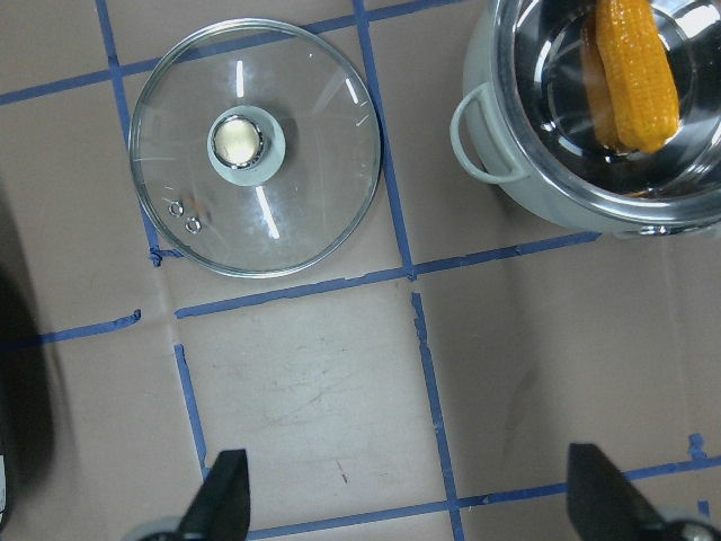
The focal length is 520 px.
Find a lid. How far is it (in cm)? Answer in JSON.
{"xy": [256, 138], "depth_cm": 43.7}
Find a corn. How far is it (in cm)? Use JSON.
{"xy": [642, 87], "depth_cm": 38.9}
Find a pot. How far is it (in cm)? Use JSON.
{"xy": [546, 106], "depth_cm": 43.7}
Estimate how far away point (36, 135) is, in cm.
50.6
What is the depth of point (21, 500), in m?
0.55
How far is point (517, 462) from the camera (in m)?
0.51
